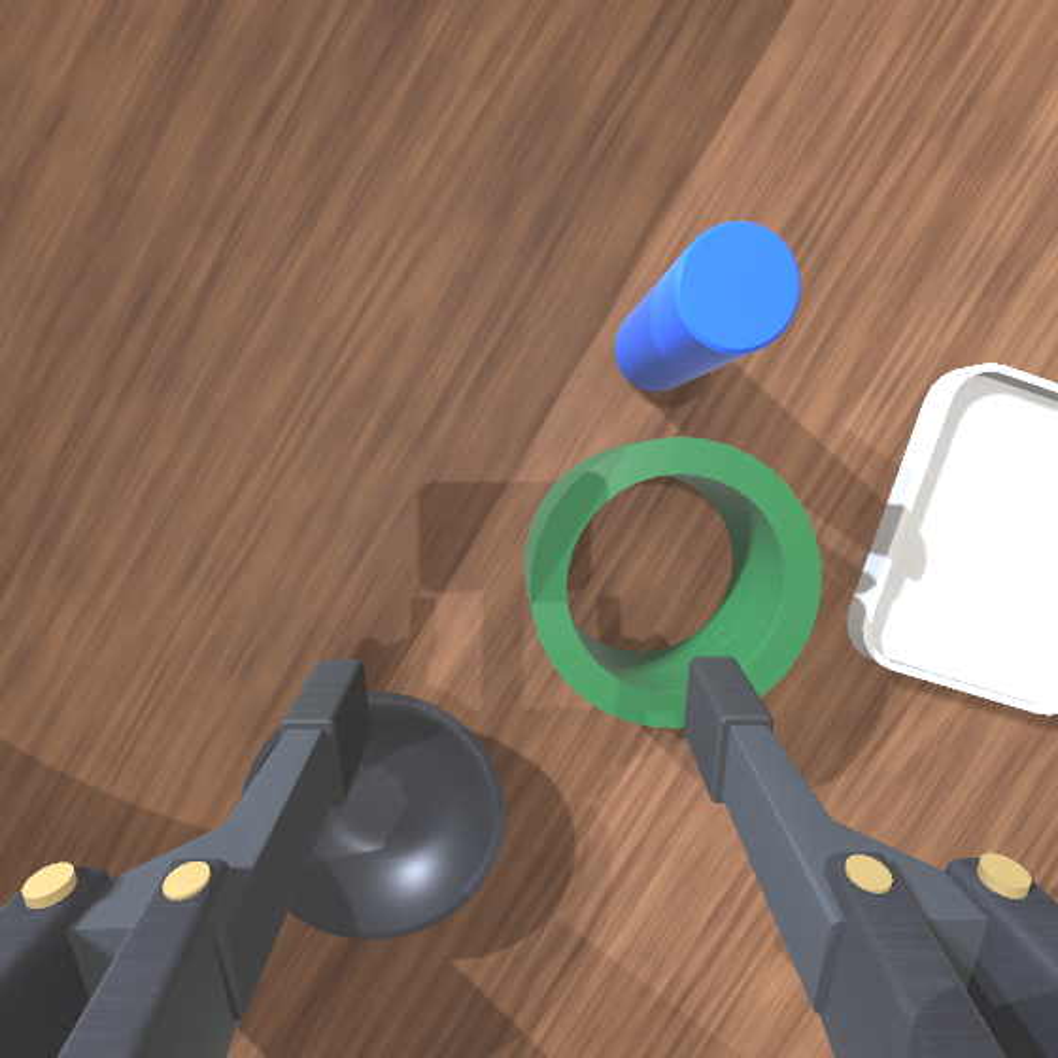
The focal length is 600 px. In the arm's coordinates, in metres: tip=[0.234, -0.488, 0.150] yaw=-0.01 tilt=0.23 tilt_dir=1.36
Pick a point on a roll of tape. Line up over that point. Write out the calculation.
Roll of tape: pixel (750, 603)
Where the gripper would land: (511, 573)
Offset right in the image ≈ 0.091 m
Offset up in the image ≈ -0.009 m
Image right, in the arm's axes = (cos(yaw), sin(yaw)) = (cos(-0.01), sin(-0.01)) = (1.000, -0.010)
Image up, in the arm's axes = (-sin(yaw), cos(yaw)) = (0.010, 1.000)
Move = offset right × image right + offset up × image up = 0.091 × (1.000, -0.010) + (-0.009) × (0.010, 1.000) = (0.091, -0.010) m
New position = tip + move = (0.234, -0.488) + (0.091, -0.010) = (0.325, -0.498) m
Distance to move = √(0.091² + (-0.010)²) = 0.092 m
Lined up before the move (within 0.02 m)? 0.092 ≥ 0.02, so no
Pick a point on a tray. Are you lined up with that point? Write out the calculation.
Tray: pixel (972, 545)
Where the gripper would land: (511, 573)
Offset right in the image ≈ 0.196 m
Offset up in the image ≈ 0.010 m
Image right, in the arm's axes = (cos(yaw), sin(yaw)) = (cos(-0.01), sin(-0.01)) = (1.000, -0.010)
Image up, in the arm's axes = (-sin(yaw), cos(yaw)) = (0.010, 1.000)
Move = offset right × image right + offset up × image up = 0.196 × (1.000, -0.010) + 0.010 × (0.010, 1.000) = (0.196, 0.008) m
New position = tip + move = (0.234, -0.488) + (0.196, 0.008) = (0.430, -0.480) m
Distance to move = √(0.196² + 0.008²) = 0.196 m
Lined up (within 0.02 m)? 0.196 ≥ 0.02, so no
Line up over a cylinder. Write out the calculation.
Cylinder: pixel (711, 307)
Where the gripper would land: (511, 573)
Offset right in the image ≈ 0.052 m
Offset up in the image ≈ 0.086 m
Image right, in the arm's axes = (cos(yaw), sin(yaw)) = (cos(-0.01), sin(-0.01)) = (1.000, -0.010)
Image up, in the arm's axes = (-sin(yaw), cos(yaw)) = (0.010, 1.000)
Move = offset right × image right + offset up × image up = 0.052 × (1.000, -0.010) + 0.086 × (0.010, 1.000) = (0.053, 0.085) m
New position = tip + move = (0.234, -0.488) + (0.053, 0.085) = (0.287, -0.403) m
Distance to move = √(0.053² + 0.085²) = 0.100 m
Lined up before the move (within 0.02 m)? 0.100 ≥ 0.02, so no
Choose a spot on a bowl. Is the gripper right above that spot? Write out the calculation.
Bowl: pixel (403, 826)
Where the gripper would land: (511, 573)
Offset right in the image ≈ -0.047 m
Offset up in the image ≈ -0.106 m
Image right, in the arm's axes = (cos(yaw), sin(yaw)) = (cos(-0.01), sin(-0.01)) = (1.000, -0.010)
Image up, in the arm's axes = (-sin(yaw), cos(yaw)) = (0.010, 1.000)
Move = offset right × image right + offset up × image up = -0.047 × (1.000, -0.010) + (-0.106) × (0.010, 1.000) = (-0.048, -0.106) m
New position = tip + move = (0.234, -0.488) + (-0.048, -0.106) = (0.186, -0.594) m
Distance to move = √((-0.048)² + (-0.106)²) = 0.116 m
Lined up (within 0.02 m)? 0.116 ≥ 0.02, so no
